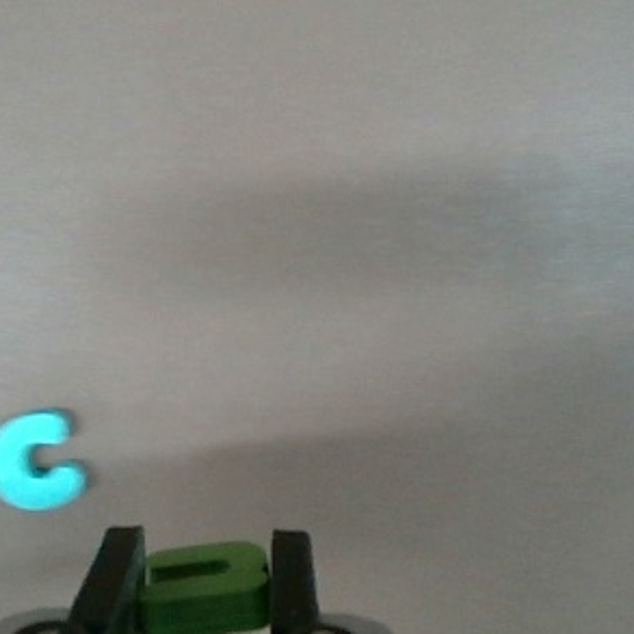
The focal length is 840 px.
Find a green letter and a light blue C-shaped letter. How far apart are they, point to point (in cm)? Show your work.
Green letter: at (202, 589), depth ~ 14.9 cm
Light blue C-shaped letter: at (22, 464), depth ~ 21.4 cm
Difference in the image plane ~ 5.1 cm
Depth difference = 21.4 - 14.9 = 6.5 cm
Total distance = sqrt(difference in the image plane**2 + depth difference**2) = sqrt(5.1**2 + 6.5**2) = 8.3 cm
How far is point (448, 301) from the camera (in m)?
0.231
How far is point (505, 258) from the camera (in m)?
0.232
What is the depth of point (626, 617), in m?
0.238
